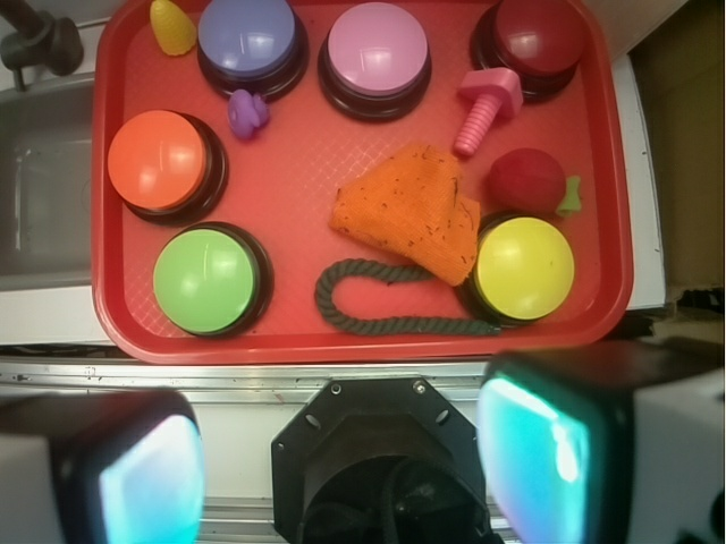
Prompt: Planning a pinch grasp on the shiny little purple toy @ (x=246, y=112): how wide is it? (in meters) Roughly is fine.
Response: 0.03m

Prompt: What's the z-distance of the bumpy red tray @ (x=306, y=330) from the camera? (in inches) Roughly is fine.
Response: 11in

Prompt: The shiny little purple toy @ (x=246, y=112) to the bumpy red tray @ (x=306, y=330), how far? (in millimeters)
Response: 170mm

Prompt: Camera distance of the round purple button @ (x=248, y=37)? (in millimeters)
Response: 258mm

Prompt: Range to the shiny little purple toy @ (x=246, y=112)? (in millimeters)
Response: 273mm

